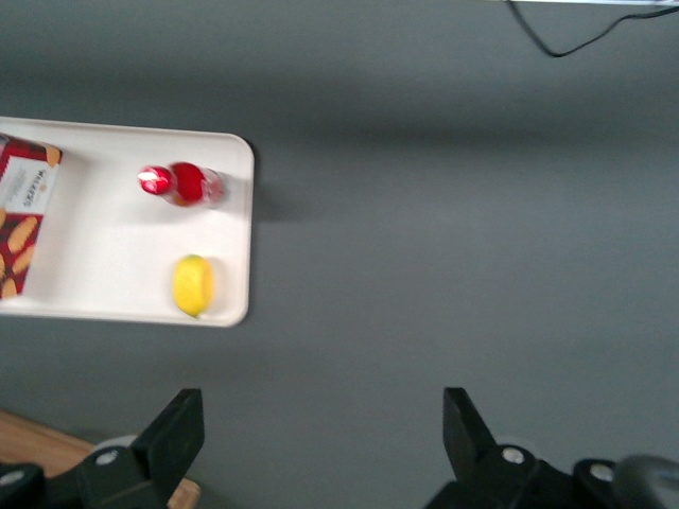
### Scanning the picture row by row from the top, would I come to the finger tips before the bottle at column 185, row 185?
No.

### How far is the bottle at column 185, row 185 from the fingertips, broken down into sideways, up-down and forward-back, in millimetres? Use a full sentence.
To land the fingertips on the bottle at column 185, row 185, translate the gripper 169mm to the left, 92mm up and 313mm forward.

